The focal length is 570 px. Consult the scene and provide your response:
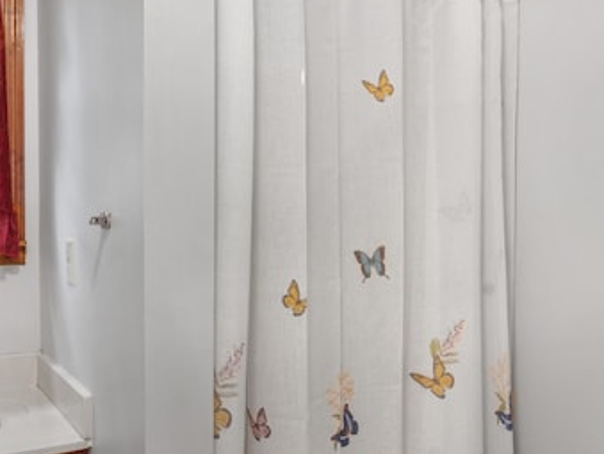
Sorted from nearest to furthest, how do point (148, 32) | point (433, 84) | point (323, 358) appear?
point (148, 32) < point (323, 358) < point (433, 84)

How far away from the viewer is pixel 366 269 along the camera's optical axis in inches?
51.0

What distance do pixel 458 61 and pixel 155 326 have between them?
3.15 ft

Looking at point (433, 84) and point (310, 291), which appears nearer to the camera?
point (310, 291)

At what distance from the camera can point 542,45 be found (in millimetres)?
1456

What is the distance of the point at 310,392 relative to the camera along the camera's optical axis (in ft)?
3.95

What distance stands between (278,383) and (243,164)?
44 centimetres

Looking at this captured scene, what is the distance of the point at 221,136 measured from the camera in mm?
1084

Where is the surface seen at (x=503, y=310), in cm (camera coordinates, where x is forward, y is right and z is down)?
(148, 49, 21)

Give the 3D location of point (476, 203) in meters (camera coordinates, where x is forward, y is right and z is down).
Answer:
(1.44, 0.41, -0.06)

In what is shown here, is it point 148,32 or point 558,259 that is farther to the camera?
point 558,259

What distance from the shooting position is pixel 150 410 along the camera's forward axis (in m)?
0.98

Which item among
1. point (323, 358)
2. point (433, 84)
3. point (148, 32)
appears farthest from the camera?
point (433, 84)

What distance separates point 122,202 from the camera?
3.53 ft

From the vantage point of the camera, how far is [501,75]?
59.6 inches

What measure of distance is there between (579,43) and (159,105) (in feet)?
3.20

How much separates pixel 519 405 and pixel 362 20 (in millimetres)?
1018

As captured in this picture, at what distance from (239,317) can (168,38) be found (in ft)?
1.73

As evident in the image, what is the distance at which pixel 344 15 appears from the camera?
4.20 ft

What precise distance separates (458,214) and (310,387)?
1.82 ft

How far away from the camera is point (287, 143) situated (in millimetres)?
1146

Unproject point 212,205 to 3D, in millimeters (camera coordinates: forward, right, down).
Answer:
(1057, -168, -40)

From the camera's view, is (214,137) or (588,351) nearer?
(214,137)
